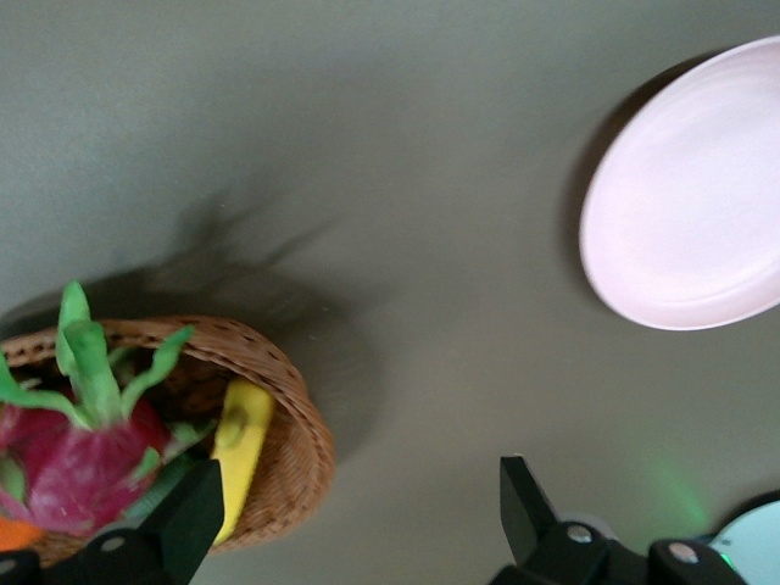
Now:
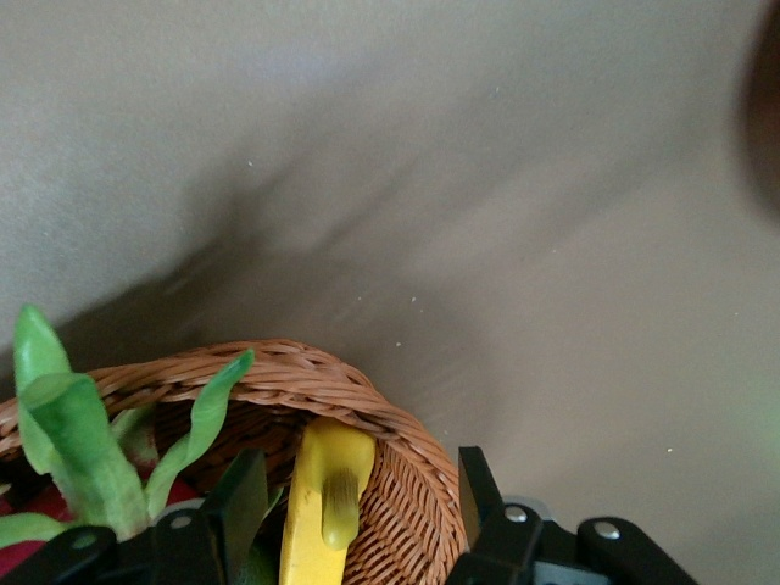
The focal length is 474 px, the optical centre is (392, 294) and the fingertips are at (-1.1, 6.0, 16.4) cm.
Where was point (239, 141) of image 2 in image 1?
[218, 191]
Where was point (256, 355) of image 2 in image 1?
[202, 328]
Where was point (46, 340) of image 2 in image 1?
[80, 299]
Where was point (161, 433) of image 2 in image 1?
[139, 366]
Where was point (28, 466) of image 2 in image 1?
[57, 368]
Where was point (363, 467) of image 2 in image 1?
[255, 409]
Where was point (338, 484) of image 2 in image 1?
[232, 414]
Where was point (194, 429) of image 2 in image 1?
[154, 366]
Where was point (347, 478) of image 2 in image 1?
[240, 412]
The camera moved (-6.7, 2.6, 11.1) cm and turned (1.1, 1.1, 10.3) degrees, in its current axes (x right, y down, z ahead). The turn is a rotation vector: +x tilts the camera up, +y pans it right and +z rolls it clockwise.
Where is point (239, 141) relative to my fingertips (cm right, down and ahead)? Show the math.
Match in image 1: (218, 191)
Lens distortion: small
Without the rotation = (218, 191) rotated by (-1.1, -1.1, -10.3) degrees = (193, 233)
Shift in y = 233 - 141 = 92 px
Pixels from centre = 233 - 294 = -61 px
Depth = (focal length · move down - pixels from centre · move ahead) / shift = (474 · 2.6 - (-61) · 11.1) / 92 = (1232.4 - (-677.1)) / 92 = 1909.5 / 92 = 20.8 cm
Right of the camera = (x - centre x) · depth / focal length = (239 - 392) · 20.8 / 474 = -6.7 cm
Down from the camera = (y - centre y) · depth / focal length = (141 - 294) · 20.8 / 474 = -6.7 cm
From the fingertips = (right, down, depth) - fingertips = (-6.7, -6.7, 20.8) - (-1.1, 6.0, 16.4) = (-5.6, -12.7, 4.4) cm
If I closed now, would that point be between the fingertips? no
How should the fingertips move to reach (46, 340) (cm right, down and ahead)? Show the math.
Match in image 1: (80, 299)
Lens distortion: small, but the shift is too small to rely on once the turn is undone
Estimated depth ≈ 14.6 cm
Right of the camera = (x - centre x) · depth / focal length = (46 - 392) · 14.6 / 474 = -10.7 cm
Down from the camera = (y - centre y) · depth / focal length = (340 - 294) · 14.6 / 474 = 1.4 cm
From the fingertips = (right, down, depth) - fingertips = (-10.7, 1.4, 14.6) - (-1.1, 6.0, 16.4) = (-9.6, -4.6, -1.8) cm
If I closed now, would that point be between the fingertips? no
